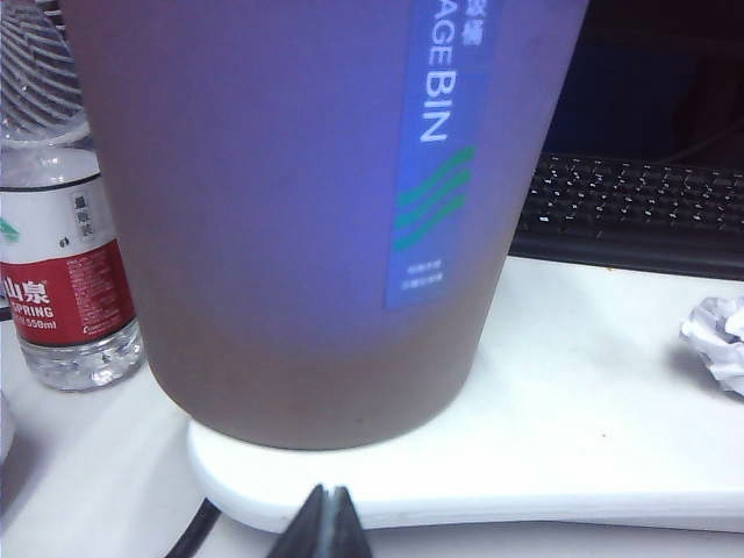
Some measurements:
wrist-cam gripper alignment to the trash can at (303,222) (millimeters; count right and up as positive) ... -15, +18
